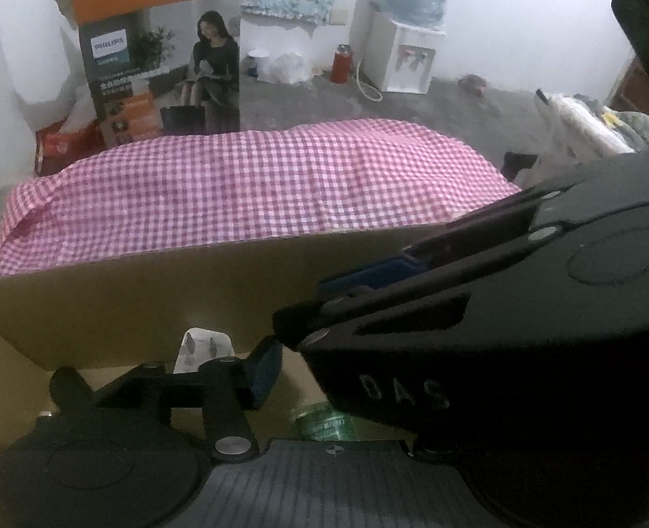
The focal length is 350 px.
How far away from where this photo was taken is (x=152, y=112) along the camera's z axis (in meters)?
0.830

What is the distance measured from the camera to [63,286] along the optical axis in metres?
0.129

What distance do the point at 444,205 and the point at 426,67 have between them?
4.522 ft

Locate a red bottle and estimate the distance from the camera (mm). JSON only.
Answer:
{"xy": [341, 64], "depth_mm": 1361}

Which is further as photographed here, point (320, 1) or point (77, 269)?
point (320, 1)

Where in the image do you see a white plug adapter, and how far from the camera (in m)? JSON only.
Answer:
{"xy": [203, 349], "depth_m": 0.171}

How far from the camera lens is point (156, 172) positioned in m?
0.281

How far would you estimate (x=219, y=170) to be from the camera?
0.977 ft

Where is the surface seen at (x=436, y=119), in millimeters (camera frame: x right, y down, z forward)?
(476, -620, 1349)

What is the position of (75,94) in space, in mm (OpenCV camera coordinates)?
(-1057, -705, 1051)

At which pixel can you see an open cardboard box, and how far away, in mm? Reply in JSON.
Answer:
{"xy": [127, 301], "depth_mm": 150}

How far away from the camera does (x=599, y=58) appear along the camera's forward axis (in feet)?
4.915

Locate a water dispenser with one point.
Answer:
(405, 55)

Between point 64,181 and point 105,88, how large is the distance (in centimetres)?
67.6

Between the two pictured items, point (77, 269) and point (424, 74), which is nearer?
point (77, 269)

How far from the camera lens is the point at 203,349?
0.171 meters

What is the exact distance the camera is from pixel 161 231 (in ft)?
0.889

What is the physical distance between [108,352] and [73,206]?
164mm

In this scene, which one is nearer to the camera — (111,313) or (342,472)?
(342,472)

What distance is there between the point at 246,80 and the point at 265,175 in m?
1.297

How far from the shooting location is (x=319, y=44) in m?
1.366

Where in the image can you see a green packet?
(324, 424)
